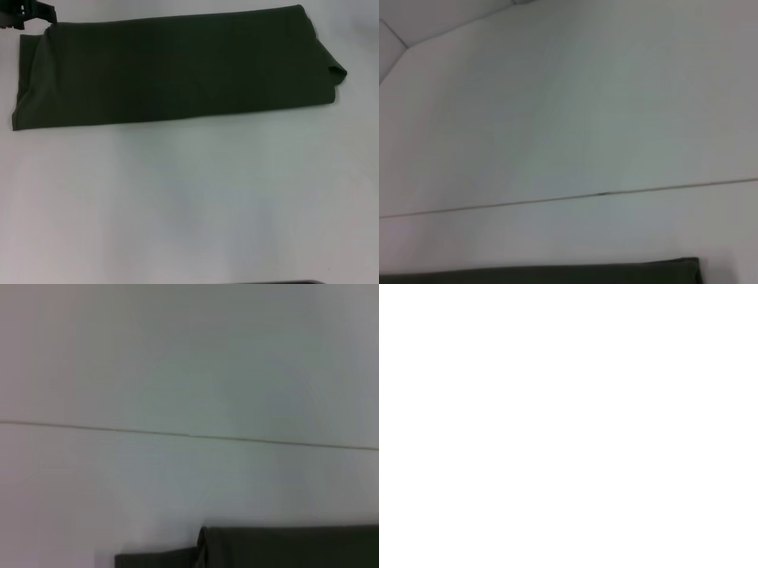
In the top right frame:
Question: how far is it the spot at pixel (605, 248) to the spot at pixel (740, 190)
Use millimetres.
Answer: 134

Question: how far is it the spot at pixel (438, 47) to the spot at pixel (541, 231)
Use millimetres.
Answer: 774

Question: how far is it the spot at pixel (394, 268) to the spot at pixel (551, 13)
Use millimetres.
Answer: 588

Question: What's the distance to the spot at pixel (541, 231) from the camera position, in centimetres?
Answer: 39.6

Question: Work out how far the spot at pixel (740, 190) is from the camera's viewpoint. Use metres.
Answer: 0.327

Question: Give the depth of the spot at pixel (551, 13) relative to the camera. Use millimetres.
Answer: 800

